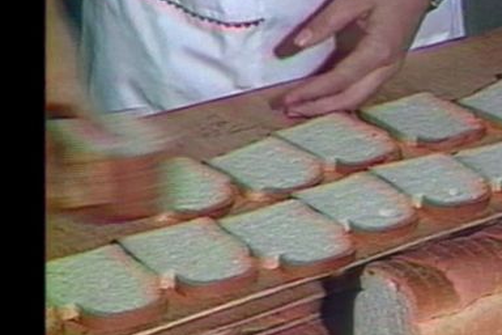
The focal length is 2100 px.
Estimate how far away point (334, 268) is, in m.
1.617
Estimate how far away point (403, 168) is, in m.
1.734
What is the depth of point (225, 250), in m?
1.612
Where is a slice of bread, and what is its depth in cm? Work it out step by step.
Location: (194, 258)
Opposite edges: (119, 240), (255, 272)
Apparent size = √((255 - 119)² + (272 - 240)²) = 140 px
Physical size ≈ 10.7 cm
Distance = focal length × physical size / apparent size = 2100 × 10.7 / 140 = 160.5 cm
